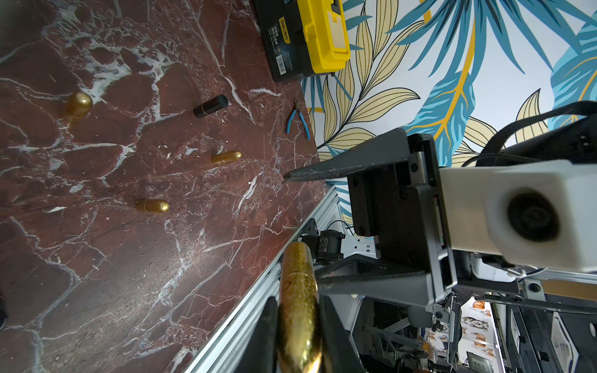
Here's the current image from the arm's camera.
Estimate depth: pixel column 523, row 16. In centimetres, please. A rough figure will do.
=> 45
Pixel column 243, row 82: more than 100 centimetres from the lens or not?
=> no
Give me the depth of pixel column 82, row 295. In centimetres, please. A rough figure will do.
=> 26
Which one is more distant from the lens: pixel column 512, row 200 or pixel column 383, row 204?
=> pixel column 383, row 204
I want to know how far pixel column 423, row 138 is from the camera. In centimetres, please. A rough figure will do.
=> 14
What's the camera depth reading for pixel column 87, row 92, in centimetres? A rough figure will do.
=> 27
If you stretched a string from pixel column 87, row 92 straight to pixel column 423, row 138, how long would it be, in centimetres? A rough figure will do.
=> 39
